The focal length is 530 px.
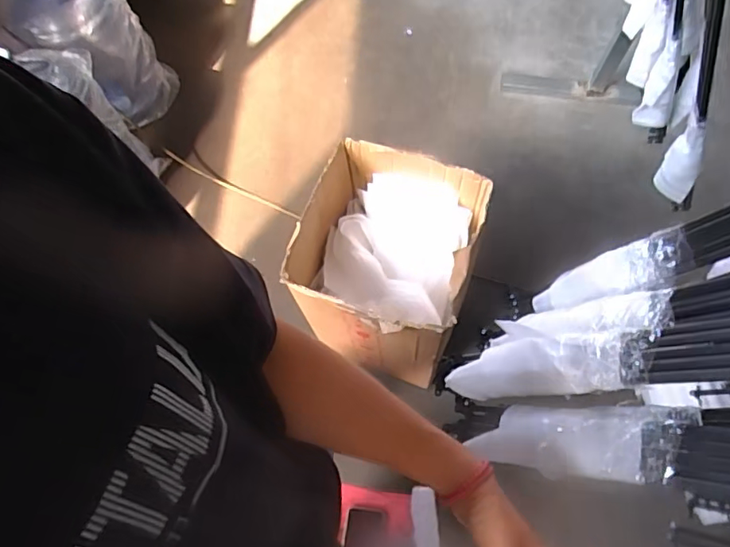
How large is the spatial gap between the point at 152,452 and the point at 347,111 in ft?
5.008

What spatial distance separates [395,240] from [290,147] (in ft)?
2.331

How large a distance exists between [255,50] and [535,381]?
1487mm

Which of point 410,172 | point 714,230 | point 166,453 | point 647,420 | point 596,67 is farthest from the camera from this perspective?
point 596,67

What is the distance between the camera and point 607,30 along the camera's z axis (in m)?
1.563

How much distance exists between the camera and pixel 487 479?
40.7 cm

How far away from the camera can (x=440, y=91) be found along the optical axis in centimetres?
152.3

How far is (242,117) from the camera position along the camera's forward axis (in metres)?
1.629

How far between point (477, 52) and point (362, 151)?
32.95 inches

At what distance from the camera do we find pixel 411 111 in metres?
1.574

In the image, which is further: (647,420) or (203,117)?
(203,117)

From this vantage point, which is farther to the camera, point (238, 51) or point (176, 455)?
point (238, 51)

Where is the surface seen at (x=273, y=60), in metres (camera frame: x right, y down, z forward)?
(-0.283, -0.661, 1.634)

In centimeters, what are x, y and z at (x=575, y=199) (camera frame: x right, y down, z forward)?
(64.1, -22.7, 157.7)

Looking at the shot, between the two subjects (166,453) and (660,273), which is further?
(660,273)

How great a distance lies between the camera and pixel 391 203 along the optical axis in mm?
1050

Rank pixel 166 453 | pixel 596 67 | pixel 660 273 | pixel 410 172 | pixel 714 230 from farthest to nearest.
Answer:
pixel 596 67 > pixel 410 172 > pixel 660 273 > pixel 714 230 > pixel 166 453

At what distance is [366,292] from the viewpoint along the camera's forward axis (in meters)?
1.050

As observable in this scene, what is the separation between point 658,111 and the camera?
0.958 meters

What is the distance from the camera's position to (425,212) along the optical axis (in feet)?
3.409

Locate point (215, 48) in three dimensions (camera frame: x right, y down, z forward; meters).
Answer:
(-0.459, -0.698, 1.635)

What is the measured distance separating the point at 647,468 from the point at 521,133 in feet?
4.289

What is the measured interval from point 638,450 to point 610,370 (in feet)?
0.227
